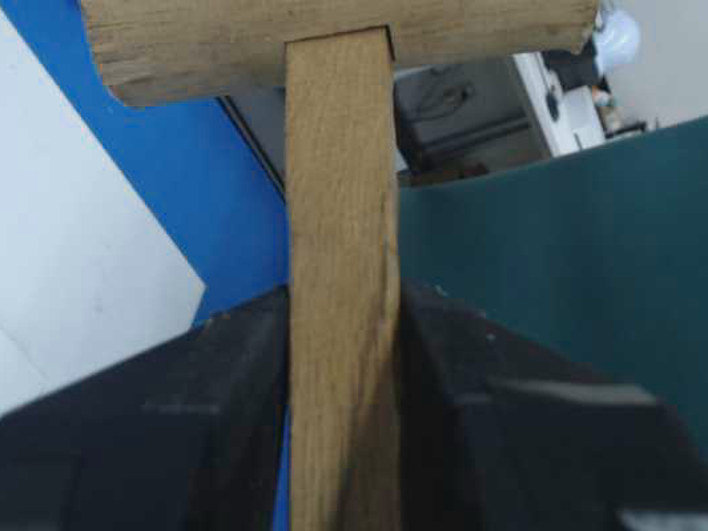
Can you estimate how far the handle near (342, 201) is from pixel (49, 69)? Going straight from pixel (49, 69) to the handle near (342, 201) covers 358 mm.
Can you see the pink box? no
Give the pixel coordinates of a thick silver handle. There isn't a thick silver handle in this view.
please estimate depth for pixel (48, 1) From the lens, pixel (48, 1) is about 467 mm away.
